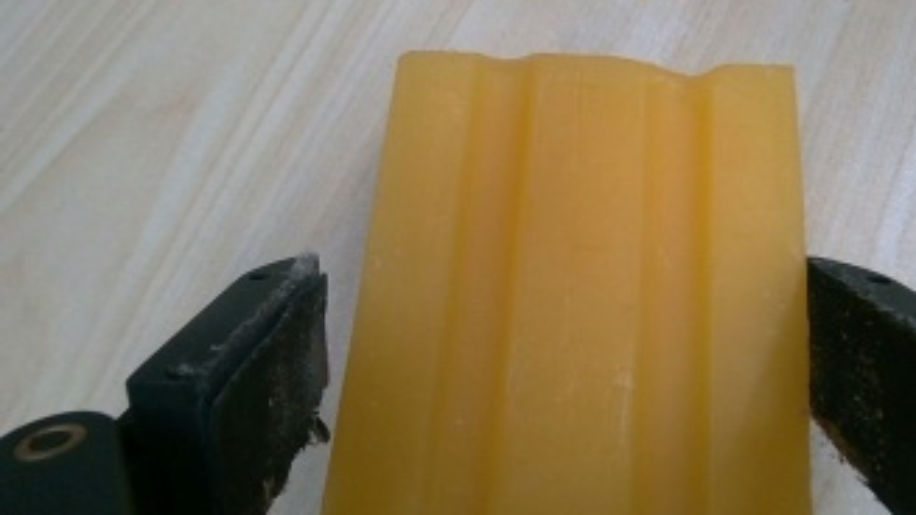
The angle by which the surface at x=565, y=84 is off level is 1°.
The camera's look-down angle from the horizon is 72°.
